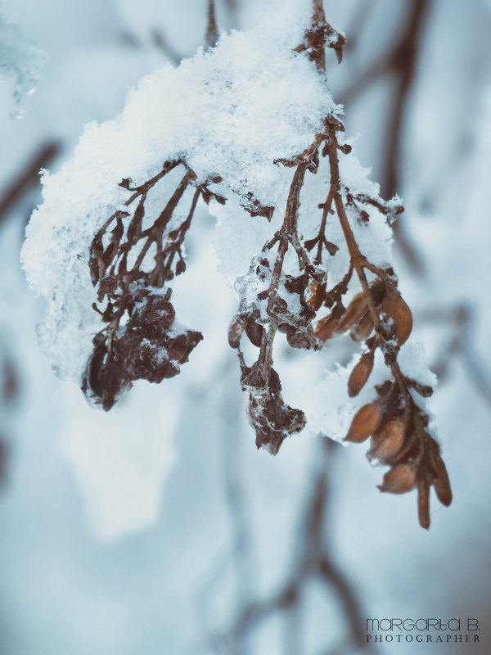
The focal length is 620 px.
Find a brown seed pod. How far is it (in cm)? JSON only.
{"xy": [441, 481], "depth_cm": 14.3}
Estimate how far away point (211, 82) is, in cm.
15.6
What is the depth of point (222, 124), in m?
0.151
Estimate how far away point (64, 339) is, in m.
0.154
